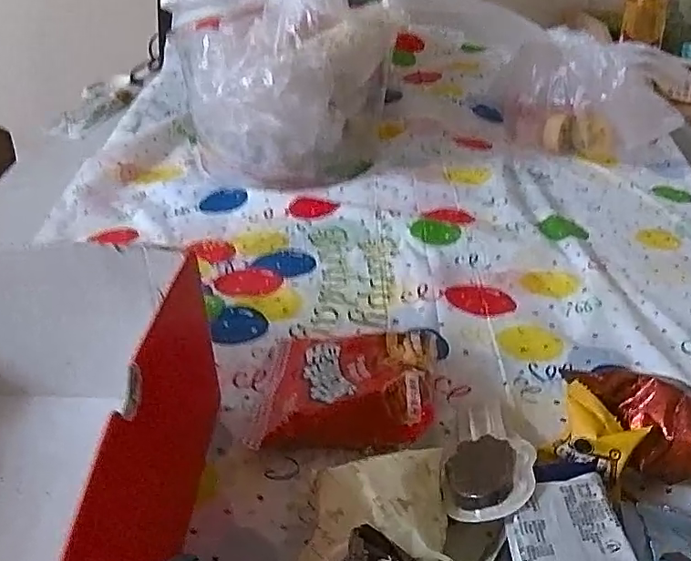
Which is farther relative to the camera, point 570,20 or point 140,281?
point 570,20

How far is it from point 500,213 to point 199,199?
28.1 centimetres

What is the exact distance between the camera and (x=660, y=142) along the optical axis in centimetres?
77.0

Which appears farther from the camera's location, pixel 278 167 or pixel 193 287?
pixel 278 167

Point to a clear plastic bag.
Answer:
(284, 74)

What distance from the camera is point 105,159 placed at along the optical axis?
691mm

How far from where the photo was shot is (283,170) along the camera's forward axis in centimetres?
64.5

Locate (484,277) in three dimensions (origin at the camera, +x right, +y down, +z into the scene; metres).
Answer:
(0.107, -0.003, 0.523)

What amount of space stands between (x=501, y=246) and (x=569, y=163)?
21.9cm

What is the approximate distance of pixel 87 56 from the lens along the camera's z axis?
1066 millimetres

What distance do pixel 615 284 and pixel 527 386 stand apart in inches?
5.99

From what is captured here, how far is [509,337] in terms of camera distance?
45.8 cm

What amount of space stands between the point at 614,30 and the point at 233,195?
2.267 ft

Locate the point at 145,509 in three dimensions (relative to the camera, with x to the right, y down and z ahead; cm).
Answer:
(-8.9, 9.6, 27.5)

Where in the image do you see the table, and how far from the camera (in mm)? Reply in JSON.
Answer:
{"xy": [622, 229], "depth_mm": 597}

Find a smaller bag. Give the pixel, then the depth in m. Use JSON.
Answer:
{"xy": [576, 92], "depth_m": 0.688}

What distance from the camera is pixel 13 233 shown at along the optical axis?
0.615 meters

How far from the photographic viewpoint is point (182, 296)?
33.9 cm

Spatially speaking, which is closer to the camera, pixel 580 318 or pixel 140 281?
pixel 140 281

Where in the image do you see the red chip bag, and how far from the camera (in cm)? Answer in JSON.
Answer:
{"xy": [348, 388], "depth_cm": 37.5}

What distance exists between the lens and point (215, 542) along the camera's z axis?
32.6 cm
